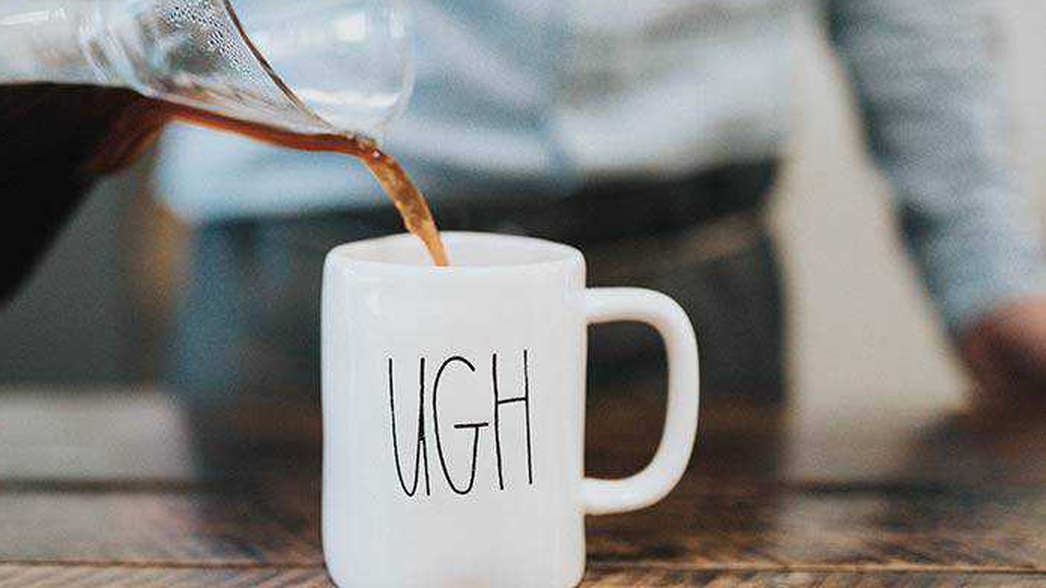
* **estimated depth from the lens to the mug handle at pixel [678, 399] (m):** 0.611
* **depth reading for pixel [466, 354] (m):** 0.571
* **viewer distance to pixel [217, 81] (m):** 0.567
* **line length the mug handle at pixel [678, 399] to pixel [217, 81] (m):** 0.188
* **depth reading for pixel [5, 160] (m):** 0.605
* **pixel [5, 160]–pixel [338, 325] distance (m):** 0.126
